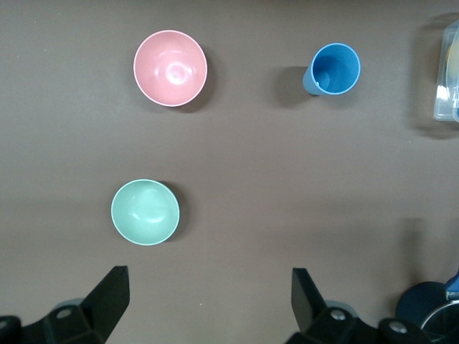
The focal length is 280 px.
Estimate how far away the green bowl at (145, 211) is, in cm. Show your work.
Actual size ≈ 13.4 cm
Edges: (111, 212), (178, 212)
Apparent size = 178 - 111 = 67 px
Depth = focal length · actual size / apparent size = 280 · 13.4 / 67 = 56.0 cm
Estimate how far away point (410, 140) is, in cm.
58.2
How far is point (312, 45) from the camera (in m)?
0.555
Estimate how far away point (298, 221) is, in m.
0.606
